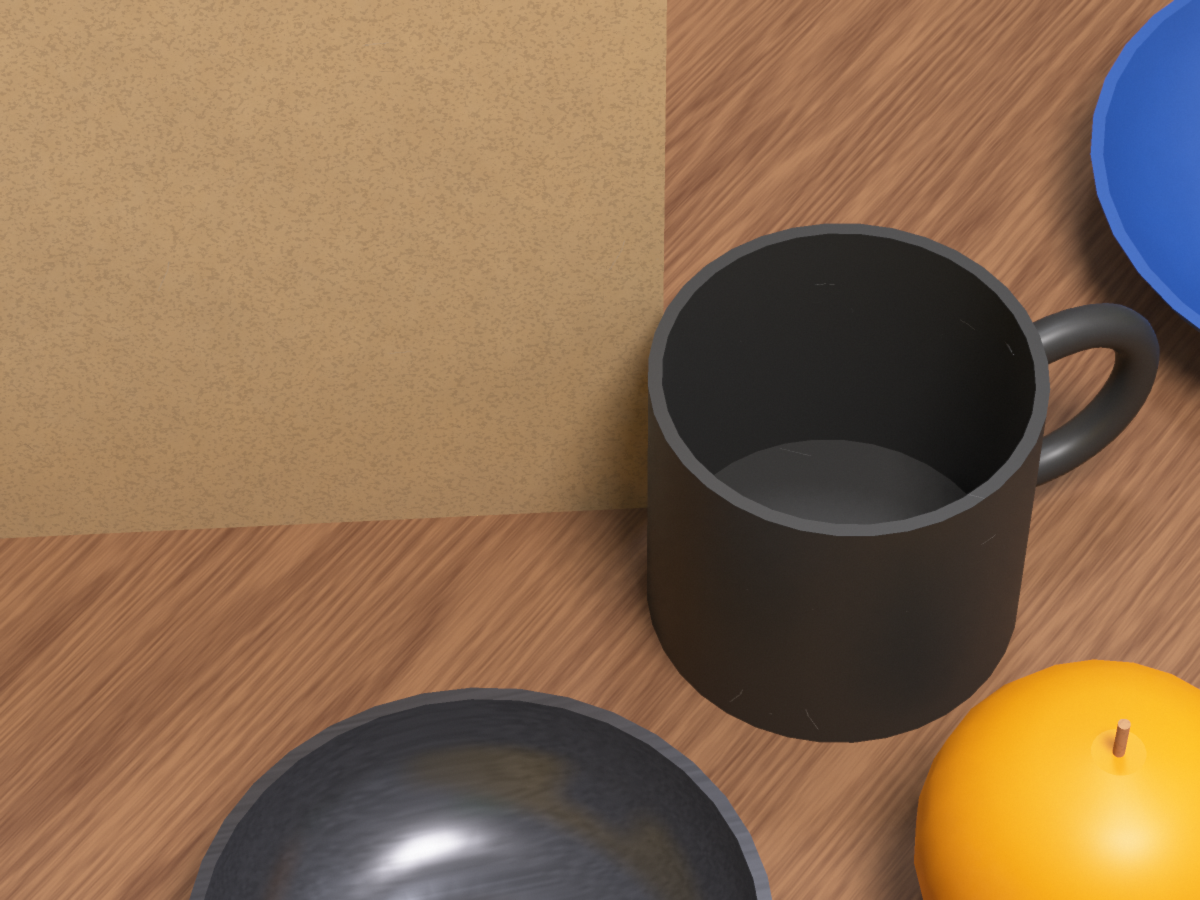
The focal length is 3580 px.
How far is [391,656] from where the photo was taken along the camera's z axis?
813mm

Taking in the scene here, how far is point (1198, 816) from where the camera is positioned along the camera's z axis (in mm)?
707

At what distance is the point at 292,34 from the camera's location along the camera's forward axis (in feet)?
2.32

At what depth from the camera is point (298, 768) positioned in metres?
0.76

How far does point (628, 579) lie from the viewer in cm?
82.5

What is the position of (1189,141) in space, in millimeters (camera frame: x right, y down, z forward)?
(147, -77, 893)

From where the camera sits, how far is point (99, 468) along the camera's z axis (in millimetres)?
815

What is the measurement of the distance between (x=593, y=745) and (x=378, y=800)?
0.158 feet

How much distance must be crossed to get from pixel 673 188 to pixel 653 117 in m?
0.17

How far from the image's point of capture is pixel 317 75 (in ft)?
2.35

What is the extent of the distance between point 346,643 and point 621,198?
0.431 ft

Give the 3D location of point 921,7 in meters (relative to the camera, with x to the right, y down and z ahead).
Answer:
(0.084, -0.116, 0.937)

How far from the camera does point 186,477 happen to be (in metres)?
0.82

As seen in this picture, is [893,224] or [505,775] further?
[893,224]

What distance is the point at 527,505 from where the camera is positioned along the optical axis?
2.738 ft

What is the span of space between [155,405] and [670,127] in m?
0.18

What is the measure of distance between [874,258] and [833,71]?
0.14 meters

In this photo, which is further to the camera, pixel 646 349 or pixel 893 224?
pixel 893 224

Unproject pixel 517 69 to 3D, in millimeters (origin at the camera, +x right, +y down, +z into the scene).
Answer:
(-17, -76, 719)

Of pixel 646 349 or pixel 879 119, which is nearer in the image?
pixel 646 349

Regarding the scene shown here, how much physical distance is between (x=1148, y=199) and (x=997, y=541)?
5.84 inches
